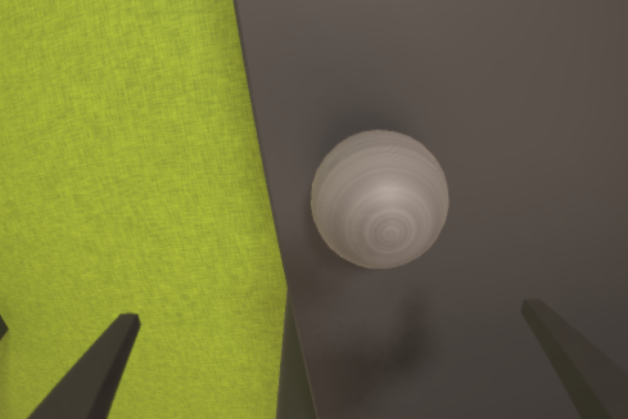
Of the ball and the spot at pixel (357,41), the manipulator's fingertips sit nearer to the ball.
